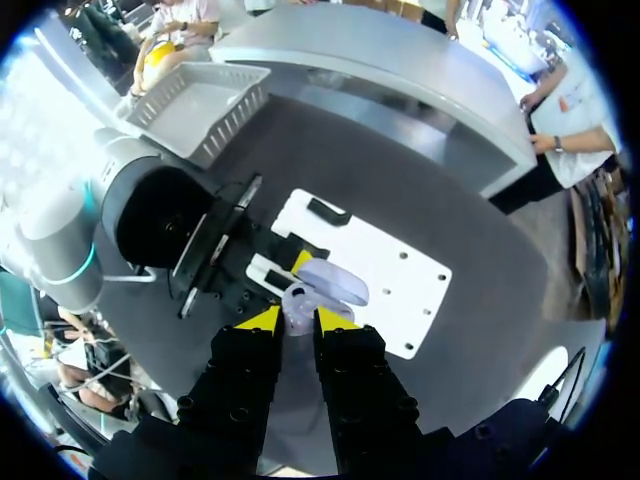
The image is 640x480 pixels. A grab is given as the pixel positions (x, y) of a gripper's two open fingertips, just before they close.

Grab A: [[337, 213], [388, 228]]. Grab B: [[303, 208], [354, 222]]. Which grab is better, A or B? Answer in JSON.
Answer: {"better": "B", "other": "finger_hits_object"}

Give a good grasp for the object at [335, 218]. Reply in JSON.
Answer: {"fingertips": [[321, 228], [334, 204]]}

